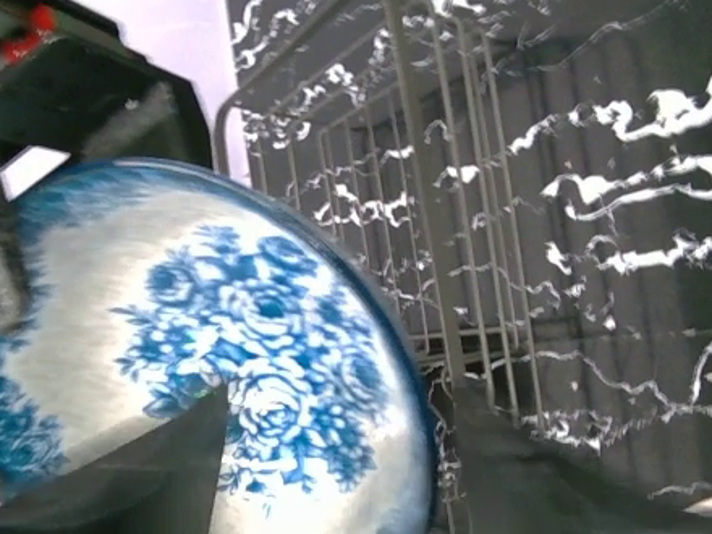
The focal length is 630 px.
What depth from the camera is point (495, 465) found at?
0.089 meters

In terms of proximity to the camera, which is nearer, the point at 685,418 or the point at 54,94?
the point at 54,94

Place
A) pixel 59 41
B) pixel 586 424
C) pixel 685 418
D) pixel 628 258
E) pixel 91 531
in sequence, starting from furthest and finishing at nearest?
pixel 586 424 > pixel 628 258 > pixel 685 418 > pixel 59 41 > pixel 91 531

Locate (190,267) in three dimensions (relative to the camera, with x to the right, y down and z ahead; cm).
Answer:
(-4.2, 0.0, 15.8)

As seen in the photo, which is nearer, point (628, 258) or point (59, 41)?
point (59, 41)

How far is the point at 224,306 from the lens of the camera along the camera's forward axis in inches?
6.28

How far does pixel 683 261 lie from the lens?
13.06 inches

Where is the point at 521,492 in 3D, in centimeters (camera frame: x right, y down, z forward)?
(2.1, 2.9, 7.8)

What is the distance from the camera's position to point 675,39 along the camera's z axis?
1.082 ft

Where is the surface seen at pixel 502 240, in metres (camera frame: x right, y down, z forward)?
(0.100, -0.018, 0.434)

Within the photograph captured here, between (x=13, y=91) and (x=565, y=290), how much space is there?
12.54 inches

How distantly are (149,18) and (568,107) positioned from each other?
0.531 metres

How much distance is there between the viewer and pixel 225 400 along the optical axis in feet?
0.408

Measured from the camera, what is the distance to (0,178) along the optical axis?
0.431ft

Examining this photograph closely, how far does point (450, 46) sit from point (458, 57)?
1.4 centimetres

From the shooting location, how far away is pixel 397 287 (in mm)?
533

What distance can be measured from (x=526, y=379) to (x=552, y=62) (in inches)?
7.99

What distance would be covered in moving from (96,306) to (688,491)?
0.320 metres

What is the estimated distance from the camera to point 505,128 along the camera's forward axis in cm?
42.6

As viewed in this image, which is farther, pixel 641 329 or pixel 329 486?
pixel 641 329

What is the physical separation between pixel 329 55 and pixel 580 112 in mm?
289

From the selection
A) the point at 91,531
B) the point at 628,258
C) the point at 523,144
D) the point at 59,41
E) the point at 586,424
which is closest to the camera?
the point at 91,531

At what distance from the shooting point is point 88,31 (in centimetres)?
18.3
